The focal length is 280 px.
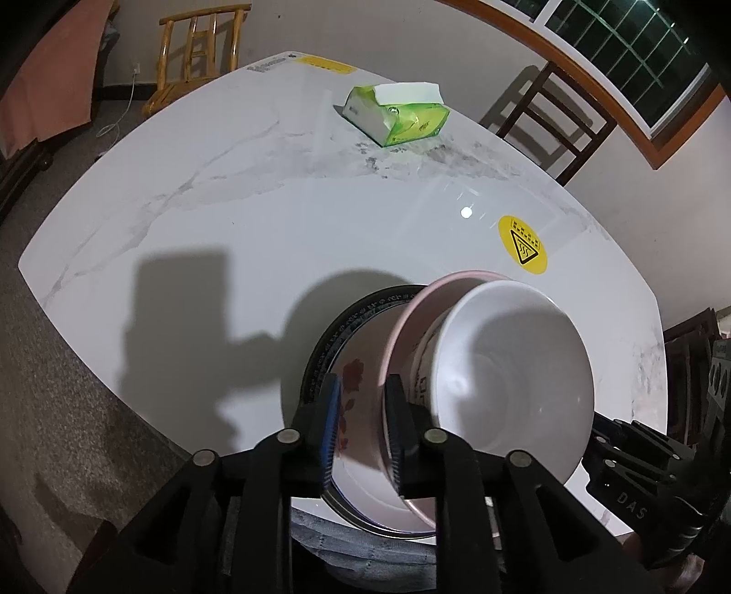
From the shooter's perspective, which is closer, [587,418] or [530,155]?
[587,418]

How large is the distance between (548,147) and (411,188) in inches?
40.78

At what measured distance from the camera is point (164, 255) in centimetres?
20.7

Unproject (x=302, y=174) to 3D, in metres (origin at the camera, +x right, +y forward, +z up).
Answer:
(-0.068, 0.281, 0.150)

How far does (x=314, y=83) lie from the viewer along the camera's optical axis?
38.1 cm

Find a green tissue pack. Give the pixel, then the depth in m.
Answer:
(398, 114), 0.301 m

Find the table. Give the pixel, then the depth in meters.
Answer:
(274, 229), 0.246 meters

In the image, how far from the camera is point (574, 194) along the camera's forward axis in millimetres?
948

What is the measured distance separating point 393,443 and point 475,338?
0.100 meters

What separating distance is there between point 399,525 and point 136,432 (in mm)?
849

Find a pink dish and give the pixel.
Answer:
(411, 329)

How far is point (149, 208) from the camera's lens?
0.714 ft

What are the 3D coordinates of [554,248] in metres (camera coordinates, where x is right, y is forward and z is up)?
(0.310, 0.373, 0.100)

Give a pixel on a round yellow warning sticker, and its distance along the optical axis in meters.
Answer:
(523, 247), 0.343 meters

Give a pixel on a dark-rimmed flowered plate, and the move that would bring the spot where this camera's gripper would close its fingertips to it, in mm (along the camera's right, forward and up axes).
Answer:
[347,320], offset (-11, 60, 28)

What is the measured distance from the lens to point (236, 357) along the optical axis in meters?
0.197

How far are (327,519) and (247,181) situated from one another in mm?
323

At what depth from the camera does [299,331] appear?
0.716ft

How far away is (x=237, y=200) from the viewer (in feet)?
0.813

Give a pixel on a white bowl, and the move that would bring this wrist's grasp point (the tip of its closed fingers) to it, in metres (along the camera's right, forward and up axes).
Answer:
[516, 366], offset (0.095, 0.024, 0.000)

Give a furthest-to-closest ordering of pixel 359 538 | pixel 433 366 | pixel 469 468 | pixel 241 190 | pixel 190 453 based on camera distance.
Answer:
1. pixel 241 190
2. pixel 359 538
3. pixel 190 453
4. pixel 433 366
5. pixel 469 468

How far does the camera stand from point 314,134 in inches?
12.44

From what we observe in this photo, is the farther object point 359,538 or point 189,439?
point 359,538
